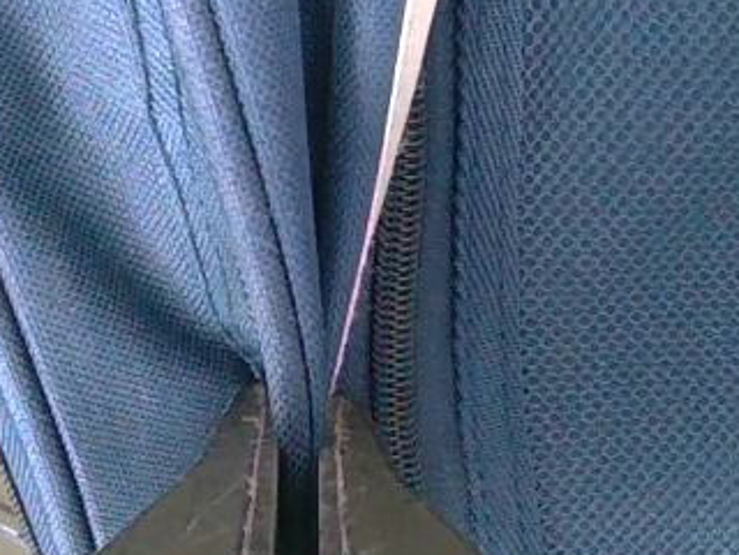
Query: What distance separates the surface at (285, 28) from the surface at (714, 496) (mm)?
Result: 116 millimetres or so.
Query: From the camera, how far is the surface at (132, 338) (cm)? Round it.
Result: 13 centimetres, roughly.
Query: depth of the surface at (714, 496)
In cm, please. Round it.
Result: The camera is 18 centimetres from the surface at (714, 496).
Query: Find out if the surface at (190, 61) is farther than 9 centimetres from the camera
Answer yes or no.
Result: yes
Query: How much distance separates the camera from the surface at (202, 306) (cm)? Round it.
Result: Somewhere near 14 centimetres.
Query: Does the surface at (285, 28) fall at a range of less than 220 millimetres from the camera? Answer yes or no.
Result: yes
